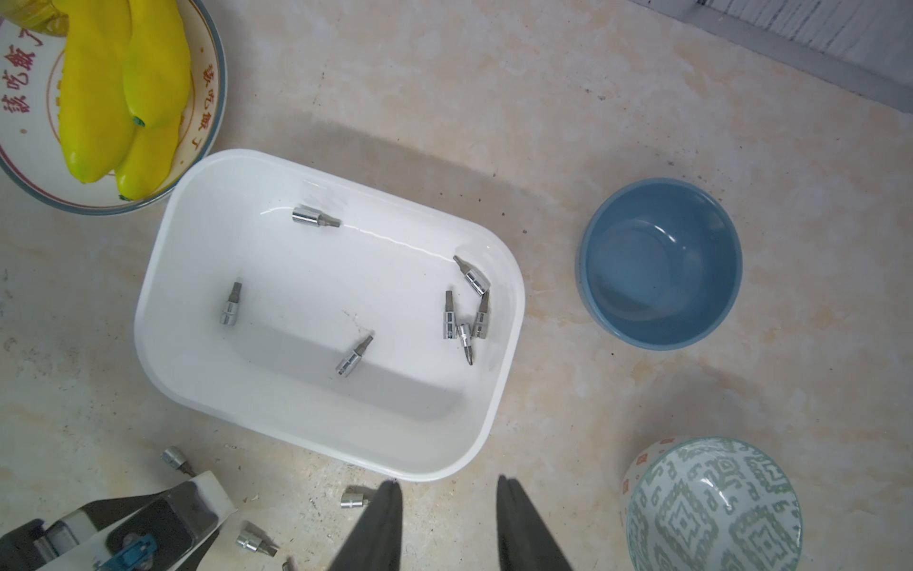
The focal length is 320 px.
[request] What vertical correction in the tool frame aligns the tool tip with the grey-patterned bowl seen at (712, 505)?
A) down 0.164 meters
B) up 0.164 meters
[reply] A
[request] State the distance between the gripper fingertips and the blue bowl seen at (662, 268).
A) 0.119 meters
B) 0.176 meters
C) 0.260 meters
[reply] C
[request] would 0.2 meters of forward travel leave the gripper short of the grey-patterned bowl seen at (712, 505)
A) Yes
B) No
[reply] B
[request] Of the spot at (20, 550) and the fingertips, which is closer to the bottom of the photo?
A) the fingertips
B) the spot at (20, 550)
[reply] B
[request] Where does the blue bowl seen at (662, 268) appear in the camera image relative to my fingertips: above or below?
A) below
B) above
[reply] B
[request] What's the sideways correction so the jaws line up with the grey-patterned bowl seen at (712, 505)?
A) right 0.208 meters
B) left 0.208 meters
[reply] A
